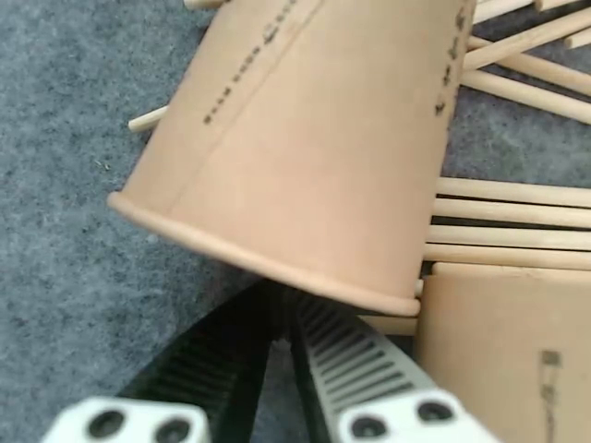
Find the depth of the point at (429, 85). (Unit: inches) approximately 3 in
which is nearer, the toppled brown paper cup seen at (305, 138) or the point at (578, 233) the toppled brown paper cup seen at (305, 138)
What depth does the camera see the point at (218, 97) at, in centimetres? approximately 8 cm
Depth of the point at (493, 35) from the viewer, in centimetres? approximately 14 cm
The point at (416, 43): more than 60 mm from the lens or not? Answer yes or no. yes
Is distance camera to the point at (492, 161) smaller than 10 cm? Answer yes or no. no
